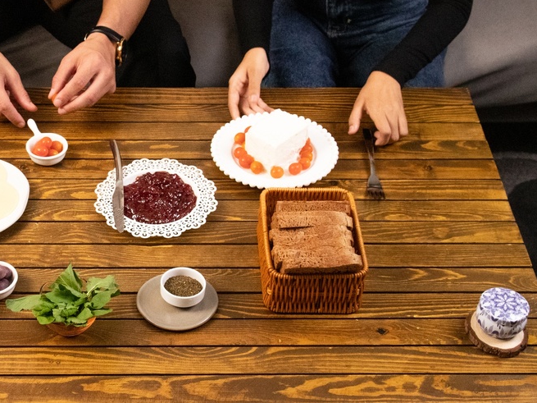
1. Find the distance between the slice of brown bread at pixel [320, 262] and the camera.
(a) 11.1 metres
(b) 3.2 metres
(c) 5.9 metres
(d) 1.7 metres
d
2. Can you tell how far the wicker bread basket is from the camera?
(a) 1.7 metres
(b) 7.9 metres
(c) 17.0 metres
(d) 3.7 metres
a
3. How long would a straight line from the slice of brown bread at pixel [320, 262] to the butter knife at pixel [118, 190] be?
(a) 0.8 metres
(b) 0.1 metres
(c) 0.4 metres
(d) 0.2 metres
c
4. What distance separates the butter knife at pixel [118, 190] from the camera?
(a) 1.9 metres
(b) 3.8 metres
a
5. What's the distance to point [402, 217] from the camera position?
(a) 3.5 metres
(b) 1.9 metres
b
